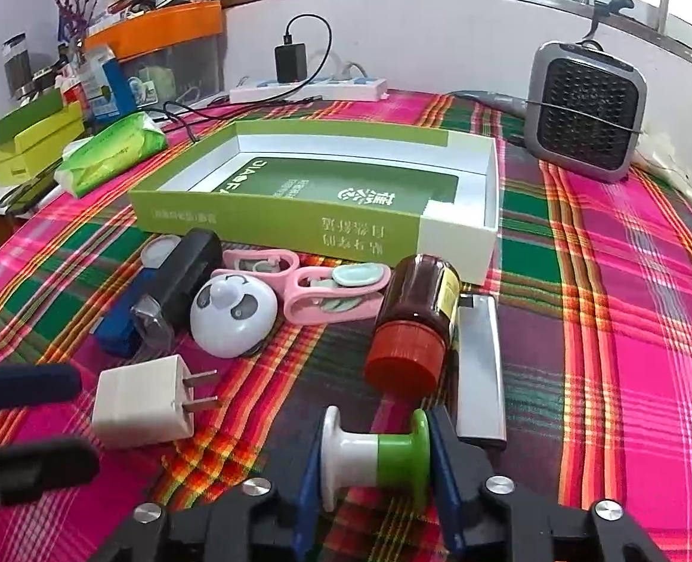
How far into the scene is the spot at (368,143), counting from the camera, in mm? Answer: ~302 millimeters
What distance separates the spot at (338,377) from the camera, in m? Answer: ~0.147 meters
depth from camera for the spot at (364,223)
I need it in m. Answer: ~0.183 meters
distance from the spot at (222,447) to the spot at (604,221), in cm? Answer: ~29.9 centimeters
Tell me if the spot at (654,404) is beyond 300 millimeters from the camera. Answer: nope
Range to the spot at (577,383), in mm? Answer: ~135 millimeters
